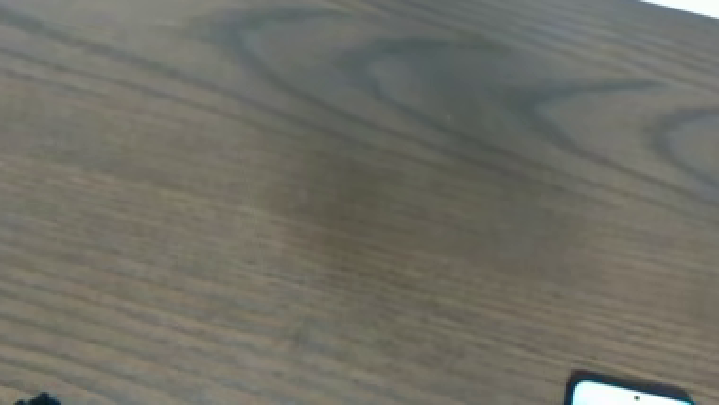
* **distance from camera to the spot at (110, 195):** 35.9 cm
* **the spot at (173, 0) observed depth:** 40.9 cm
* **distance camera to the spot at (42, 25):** 39.5 cm
